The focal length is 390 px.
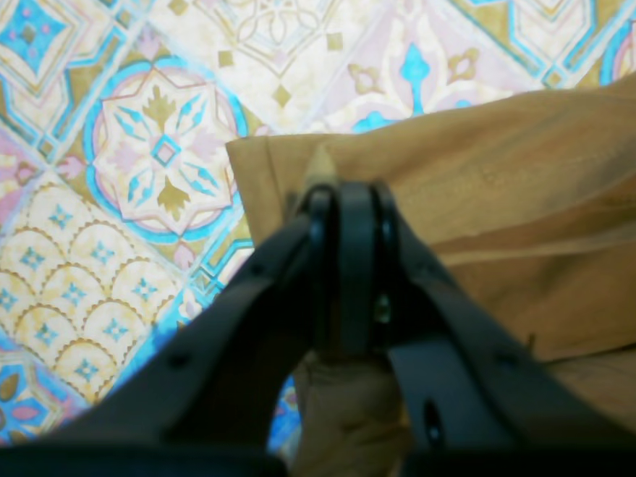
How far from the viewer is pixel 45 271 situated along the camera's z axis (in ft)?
0.73

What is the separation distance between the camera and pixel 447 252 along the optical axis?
16.4 centimetres

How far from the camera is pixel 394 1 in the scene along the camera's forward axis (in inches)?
6.79

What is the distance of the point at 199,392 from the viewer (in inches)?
2.38

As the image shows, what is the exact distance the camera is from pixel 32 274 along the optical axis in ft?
0.73

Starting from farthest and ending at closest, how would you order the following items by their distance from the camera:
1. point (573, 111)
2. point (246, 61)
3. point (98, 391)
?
point (98, 391) → point (246, 61) → point (573, 111)

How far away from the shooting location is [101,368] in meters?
0.22

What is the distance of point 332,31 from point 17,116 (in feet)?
0.55

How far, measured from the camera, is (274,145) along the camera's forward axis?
18.2 centimetres

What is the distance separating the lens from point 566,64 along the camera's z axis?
16.3 cm

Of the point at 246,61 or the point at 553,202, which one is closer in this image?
the point at 553,202

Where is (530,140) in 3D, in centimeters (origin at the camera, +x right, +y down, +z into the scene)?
(8.8, -4.1, 15.5)

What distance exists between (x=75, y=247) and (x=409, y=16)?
0.20 metres

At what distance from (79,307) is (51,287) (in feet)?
0.06

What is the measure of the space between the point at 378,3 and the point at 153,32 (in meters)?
0.11

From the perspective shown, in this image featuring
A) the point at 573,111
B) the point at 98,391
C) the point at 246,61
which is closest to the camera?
the point at 573,111

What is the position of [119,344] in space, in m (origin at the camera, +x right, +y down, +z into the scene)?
(-0.105, 0.057, 0.220)

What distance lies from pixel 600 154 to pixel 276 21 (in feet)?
0.51

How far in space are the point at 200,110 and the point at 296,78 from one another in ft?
0.16

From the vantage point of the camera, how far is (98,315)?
0.22 meters

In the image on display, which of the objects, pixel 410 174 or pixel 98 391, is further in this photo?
pixel 98 391

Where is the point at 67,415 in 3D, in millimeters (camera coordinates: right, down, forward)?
(-138, 99, 231)
